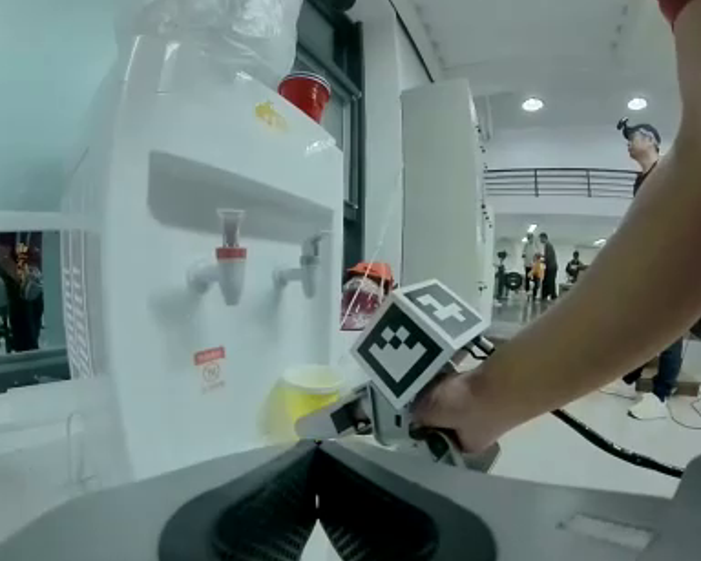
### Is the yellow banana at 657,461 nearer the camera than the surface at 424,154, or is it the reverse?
No yellow banana in this image

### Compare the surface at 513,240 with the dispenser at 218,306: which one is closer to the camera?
dispenser at 218,306

